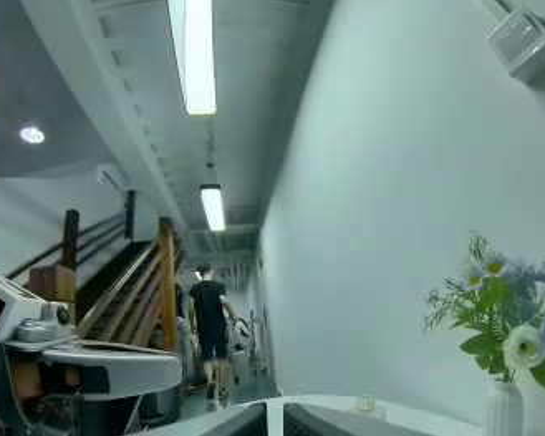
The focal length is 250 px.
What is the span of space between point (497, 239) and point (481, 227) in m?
0.042

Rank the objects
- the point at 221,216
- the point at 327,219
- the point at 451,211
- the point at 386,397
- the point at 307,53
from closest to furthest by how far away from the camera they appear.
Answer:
the point at 451,211
the point at 386,397
the point at 327,219
the point at 307,53
the point at 221,216

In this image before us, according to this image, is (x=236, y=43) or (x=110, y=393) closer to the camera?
(x=110, y=393)

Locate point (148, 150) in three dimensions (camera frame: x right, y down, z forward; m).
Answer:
(-1.367, -0.794, 2.652)

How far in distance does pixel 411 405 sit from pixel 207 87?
1.949 meters

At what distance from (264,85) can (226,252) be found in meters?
3.159

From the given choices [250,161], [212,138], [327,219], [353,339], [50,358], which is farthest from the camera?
[250,161]

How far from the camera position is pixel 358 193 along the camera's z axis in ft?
3.028

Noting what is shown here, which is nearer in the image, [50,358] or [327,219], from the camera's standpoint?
[50,358]

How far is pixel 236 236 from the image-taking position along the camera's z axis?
14.957 feet

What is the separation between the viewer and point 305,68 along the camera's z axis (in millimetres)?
1608

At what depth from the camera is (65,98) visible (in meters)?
2.370

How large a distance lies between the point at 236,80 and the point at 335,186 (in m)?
1.520

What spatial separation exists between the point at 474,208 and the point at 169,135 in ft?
9.382

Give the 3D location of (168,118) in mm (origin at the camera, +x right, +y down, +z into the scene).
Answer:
(-1042, -1036, 2432)

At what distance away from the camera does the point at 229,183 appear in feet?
12.288

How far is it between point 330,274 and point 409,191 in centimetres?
69.0

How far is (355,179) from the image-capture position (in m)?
0.944

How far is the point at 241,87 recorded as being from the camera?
7.076 ft

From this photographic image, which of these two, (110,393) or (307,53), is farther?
(307,53)

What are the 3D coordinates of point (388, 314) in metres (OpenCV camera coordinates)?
(0.359, 0.283, 0.682)

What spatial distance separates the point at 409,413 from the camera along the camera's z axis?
1.392 feet

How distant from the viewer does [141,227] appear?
544.3 cm
